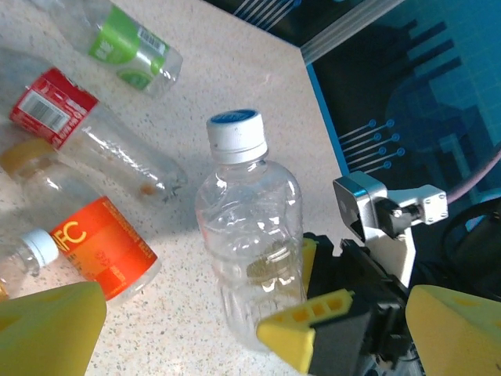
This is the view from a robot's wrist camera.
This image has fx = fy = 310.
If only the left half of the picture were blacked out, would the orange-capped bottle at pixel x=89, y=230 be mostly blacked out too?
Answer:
yes
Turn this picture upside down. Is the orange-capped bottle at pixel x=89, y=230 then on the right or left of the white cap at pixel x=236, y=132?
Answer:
right
